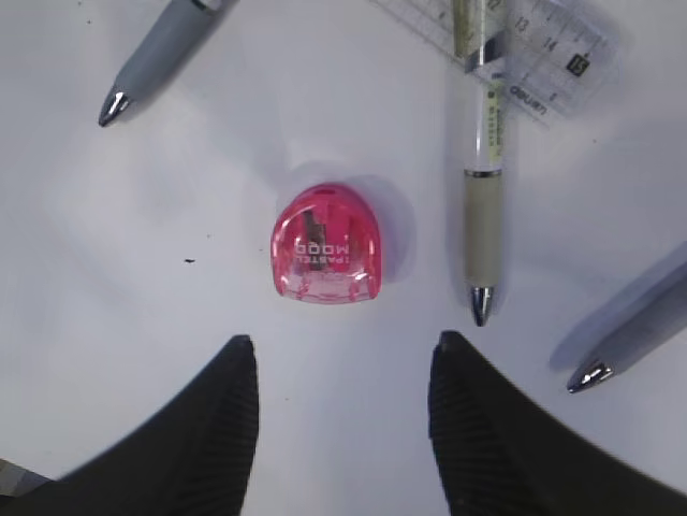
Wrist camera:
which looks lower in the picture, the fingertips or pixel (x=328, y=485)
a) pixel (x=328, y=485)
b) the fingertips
a
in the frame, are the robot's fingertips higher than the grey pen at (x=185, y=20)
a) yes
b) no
b
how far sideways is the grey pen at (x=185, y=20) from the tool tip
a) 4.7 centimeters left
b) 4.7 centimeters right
a
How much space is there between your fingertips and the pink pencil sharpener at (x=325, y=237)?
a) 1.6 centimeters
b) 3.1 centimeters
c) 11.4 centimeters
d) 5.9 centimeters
d
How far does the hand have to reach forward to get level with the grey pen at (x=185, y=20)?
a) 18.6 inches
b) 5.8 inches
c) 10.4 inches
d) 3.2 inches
d
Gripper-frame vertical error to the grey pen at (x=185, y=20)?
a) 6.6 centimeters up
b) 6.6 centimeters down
a
